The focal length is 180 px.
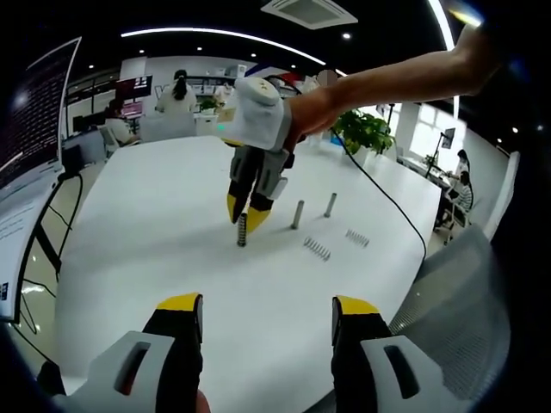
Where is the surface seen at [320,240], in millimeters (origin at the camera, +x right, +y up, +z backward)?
(94, -49, -336)

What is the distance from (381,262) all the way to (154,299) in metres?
0.388

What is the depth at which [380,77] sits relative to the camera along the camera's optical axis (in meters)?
0.164

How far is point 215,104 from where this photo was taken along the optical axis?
116.69 inches

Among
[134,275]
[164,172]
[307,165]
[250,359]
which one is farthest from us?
[307,165]

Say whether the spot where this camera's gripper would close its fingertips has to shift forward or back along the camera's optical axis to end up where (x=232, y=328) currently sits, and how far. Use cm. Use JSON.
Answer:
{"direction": "forward", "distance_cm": 6.3}

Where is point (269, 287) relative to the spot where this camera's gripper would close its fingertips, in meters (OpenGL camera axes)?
(-0.006, -0.042, -0.121)

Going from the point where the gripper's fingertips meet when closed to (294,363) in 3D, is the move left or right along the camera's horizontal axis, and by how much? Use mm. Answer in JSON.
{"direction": "right", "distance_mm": 23}

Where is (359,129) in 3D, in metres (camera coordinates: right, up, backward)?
(0.431, 0.418, -0.744)

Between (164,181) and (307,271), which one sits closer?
(307,271)

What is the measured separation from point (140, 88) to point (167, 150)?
2514mm

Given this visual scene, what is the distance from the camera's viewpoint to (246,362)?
14.5 centimetres

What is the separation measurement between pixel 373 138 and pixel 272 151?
79.1 cm

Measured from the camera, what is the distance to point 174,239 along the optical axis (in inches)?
11.01

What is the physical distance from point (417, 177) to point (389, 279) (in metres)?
1.536

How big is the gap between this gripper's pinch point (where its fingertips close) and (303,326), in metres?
0.116

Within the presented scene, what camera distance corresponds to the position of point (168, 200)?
14.75 inches

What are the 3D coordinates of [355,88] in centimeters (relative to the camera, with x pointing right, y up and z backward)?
(11.3, 17.1, -18.2)

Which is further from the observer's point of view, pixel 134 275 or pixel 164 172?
pixel 164 172

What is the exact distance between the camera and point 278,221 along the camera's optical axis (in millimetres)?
369

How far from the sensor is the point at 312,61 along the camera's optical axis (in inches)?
166.34

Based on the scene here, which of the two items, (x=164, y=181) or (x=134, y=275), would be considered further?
(x=164, y=181)

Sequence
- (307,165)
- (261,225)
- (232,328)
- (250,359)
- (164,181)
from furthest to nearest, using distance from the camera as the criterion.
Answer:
(307,165) > (164,181) > (261,225) > (232,328) > (250,359)

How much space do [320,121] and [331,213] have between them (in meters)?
0.263

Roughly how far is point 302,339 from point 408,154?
19.550ft

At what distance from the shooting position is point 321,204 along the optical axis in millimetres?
462

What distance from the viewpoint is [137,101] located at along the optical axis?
1.873 meters
